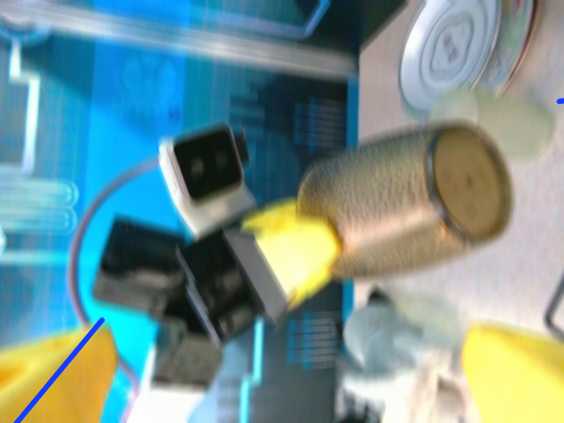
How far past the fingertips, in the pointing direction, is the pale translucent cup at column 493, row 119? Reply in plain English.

I'd say 28.5 centimetres.

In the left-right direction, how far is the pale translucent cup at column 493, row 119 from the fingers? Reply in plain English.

About 21.0 centimetres right, I think.

